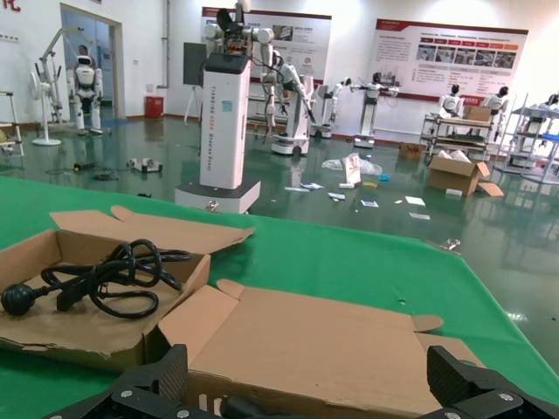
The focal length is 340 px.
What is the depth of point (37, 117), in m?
4.962
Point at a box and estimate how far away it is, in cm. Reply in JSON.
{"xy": [82, 335], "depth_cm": 38.2}
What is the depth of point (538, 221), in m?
3.644
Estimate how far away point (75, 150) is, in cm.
446.9
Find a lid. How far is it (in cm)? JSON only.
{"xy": [169, 233], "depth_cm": 63.1}
